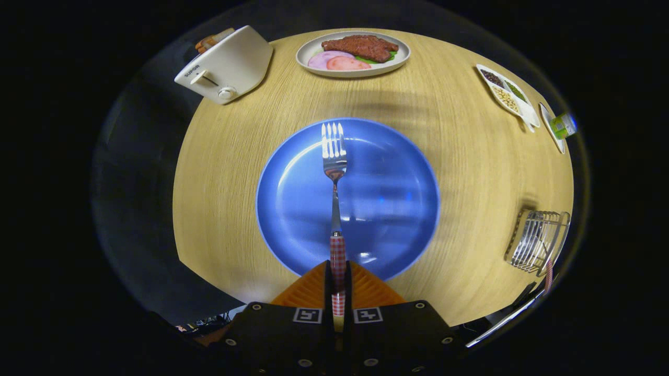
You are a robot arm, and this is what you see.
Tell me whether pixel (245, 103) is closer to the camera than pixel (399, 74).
no
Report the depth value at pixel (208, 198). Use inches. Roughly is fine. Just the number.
10
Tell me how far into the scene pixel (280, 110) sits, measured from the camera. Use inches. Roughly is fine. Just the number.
9
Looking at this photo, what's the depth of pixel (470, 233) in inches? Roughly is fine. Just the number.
7
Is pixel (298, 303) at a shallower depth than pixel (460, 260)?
yes
